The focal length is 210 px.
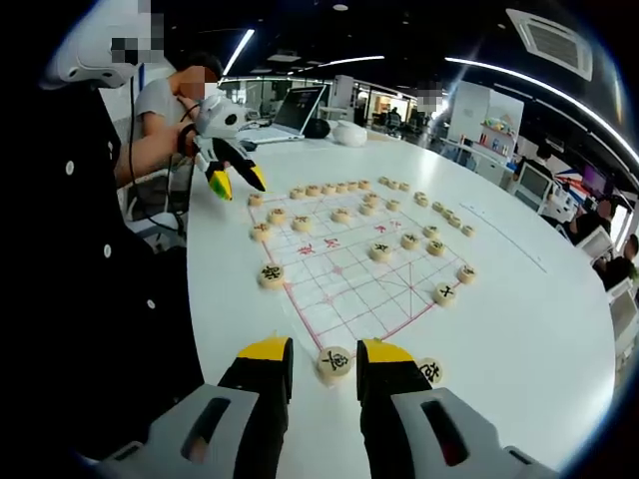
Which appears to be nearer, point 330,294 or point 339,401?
point 339,401

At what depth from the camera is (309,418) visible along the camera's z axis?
0.110 m

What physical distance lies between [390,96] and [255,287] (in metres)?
6.618

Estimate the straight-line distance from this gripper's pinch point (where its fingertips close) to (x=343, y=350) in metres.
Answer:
0.037

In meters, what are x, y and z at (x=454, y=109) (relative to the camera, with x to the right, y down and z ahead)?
(3.298, -3.350, 3.813)

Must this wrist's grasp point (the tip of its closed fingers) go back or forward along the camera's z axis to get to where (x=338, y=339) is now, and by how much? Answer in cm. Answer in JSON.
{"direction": "forward", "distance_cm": 3.9}

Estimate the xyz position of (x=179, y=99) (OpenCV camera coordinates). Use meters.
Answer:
(-0.755, -0.736, 0.705)

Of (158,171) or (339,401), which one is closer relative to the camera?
(339,401)

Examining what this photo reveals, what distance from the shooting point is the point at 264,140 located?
27.65 inches

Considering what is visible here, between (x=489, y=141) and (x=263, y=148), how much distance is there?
3988 mm

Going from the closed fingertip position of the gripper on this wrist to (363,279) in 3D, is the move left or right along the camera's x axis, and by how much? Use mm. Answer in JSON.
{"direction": "right", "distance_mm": 31}

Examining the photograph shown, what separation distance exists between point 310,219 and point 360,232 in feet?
0.254

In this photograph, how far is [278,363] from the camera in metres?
0.078

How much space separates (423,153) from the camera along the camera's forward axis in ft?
3.049

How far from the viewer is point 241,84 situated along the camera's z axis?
4.349 m

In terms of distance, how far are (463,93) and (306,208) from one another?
230.70 inches

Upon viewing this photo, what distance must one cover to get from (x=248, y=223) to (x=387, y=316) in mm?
224

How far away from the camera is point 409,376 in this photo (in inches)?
2.71

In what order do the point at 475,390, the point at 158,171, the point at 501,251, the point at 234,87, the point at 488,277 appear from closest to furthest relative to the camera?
the point at 475,390 → the point at 488,277 → the point at 501,251 → the point at 158,171 → the point at 234,87

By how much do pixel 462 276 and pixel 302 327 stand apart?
21.1 centimetres

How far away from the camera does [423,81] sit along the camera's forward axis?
4.062 meters

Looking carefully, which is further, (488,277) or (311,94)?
(311,94)

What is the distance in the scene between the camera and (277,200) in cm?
35.4

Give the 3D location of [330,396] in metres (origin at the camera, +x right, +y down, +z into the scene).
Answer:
(0.005, 0.116, 0.126)

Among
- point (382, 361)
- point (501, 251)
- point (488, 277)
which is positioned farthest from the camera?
point (501, 251)

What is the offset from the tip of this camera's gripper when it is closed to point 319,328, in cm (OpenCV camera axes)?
(-1.6, 2.2, 4.6)

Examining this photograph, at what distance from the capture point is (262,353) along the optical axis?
0.083 metres
